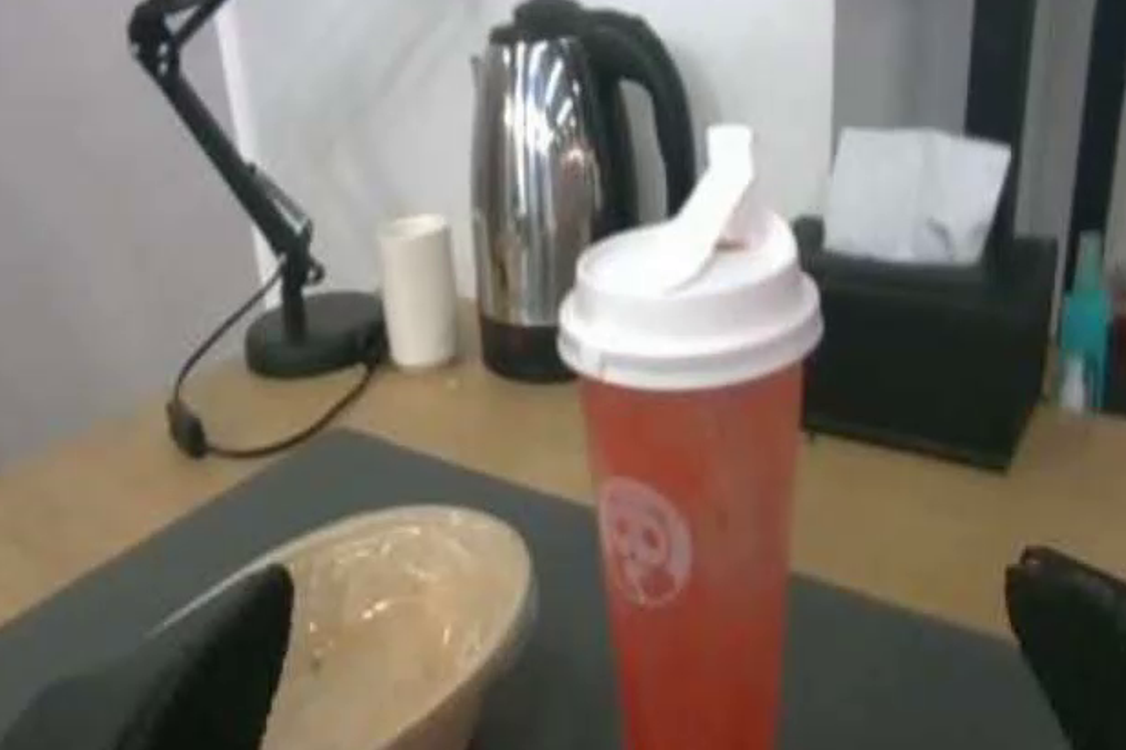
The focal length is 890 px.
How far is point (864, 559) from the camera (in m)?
0.530
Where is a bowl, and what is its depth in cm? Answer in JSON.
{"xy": [411, 597], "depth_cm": 45.8}
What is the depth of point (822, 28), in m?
0.684
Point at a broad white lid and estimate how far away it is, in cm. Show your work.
Location: (698, 302)
Opposite edges: (561, 325), (789, 230)
Size in the image = √((789 - 561)² + (325 - 230)²) = 247 px
Real size ≈ 8.0 cm
Depth = focal length · real size / size in the image = 890 · 8.0 / 247 = 28.8 cm
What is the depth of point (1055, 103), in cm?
109.4
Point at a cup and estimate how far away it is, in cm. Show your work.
Location: (418, 283)
Opposite edges: (381, 293), (454, 289)
Size in the image = √((454 - 381)² + (293 - 289)²) = 73 px
Real size ≈ 6.7 cm
Depth = focal length · real size / size in the image = 890 · 6.7 / 73 = 81.7 cm
